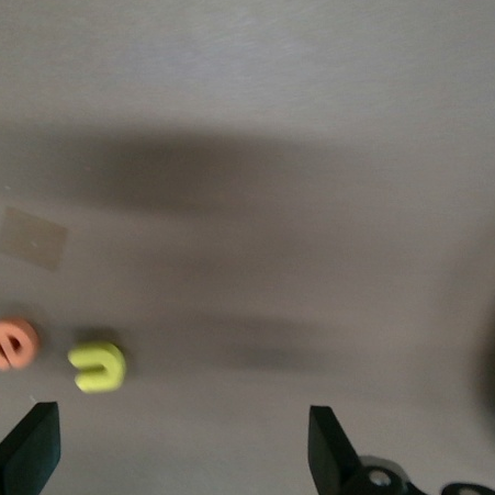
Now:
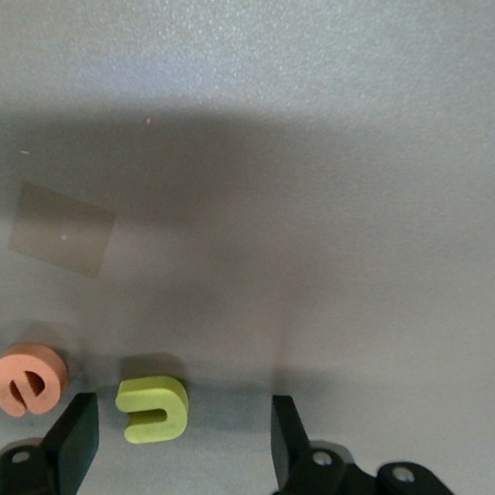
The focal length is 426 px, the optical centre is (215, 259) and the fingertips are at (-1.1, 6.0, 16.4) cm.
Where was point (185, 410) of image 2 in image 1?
[120, 365]
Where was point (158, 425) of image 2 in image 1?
[101, 376]
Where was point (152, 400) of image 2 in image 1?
[94, 358]
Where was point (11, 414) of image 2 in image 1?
out of view
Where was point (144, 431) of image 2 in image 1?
[91, 380]
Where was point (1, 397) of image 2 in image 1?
out of view
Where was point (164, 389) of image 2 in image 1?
[103, 350]
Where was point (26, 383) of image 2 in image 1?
[9, 345]
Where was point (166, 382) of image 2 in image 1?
[105, 346]
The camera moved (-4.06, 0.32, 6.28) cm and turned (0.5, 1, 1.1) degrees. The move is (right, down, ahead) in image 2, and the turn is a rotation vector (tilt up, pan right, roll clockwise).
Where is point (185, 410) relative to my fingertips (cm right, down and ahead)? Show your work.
In image 1: (120, 365)
Lens distortion: small
With the camera's turn undone = (120, 365) rotated by (-0.5, -1, -1.1) degrees = (114, 371)
Shift in x = 114 - 185 = -71 px
Pixels from centre = 114 - 215 = -101 px
Depth = (focal length * move right - pixels from centre * move ahead) / shift = (426 * (-4.06) - (-101) * 6.28) / (-71) = (-1729.56 - (-634.28)) / (-71) = -1095.28 / (-71) = 15.4 cm
Right of the camera = (x - centre x) * depth / focal length = (185 - 215) * 15.4 / 426 = -1.1 cm
Down from the camera = (y - centre y) * depth / focal length = (410 - 259) * 15.4 / 426 = 5.5 cm
From the fingertips = (right, down, depth) - fingertips = (-1.1, 5.5, 15.4) - (-1.1, 6.0, 16.4) = (0.0, -0.5, -1.0) cm
Between the fingers? yes
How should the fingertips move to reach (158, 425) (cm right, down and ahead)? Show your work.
In image 1: (101, 376)
Lens distortion: small
With the camera's turn undone = (101, 376) rotated by (-0.5, -1, -1.1) degrees = (95, 383)
Shift in x = 95 - 158 = -63 px
Pixels from centre = 95 - 215 = -120 px
Depth = (focal length * move right - pixels from centre * move ahead) / shift = (426 * (-4.06) - (-120) * 6.28) / (-63) = (-1729.56 - (-753.6)) / (-63) = -975.96 / (-63) = 15.5 cm
Right of the camera = (x - centre x) * depth / focal length = (158 - 215) * 15.5 / 426 = -2.1 cm
Down from the camera = (y - centre y) * depth / focal length = (425 - 259) * 15.5 / 426 = 6.0 cm
From the fingertips = (right, down, depth) - fingertips = (-2.1, 6.0, 15.5) - (-1.1, 6.0, 16.4) = (-1.0, 0.0, -0.9) cm
Between the fingers? yes
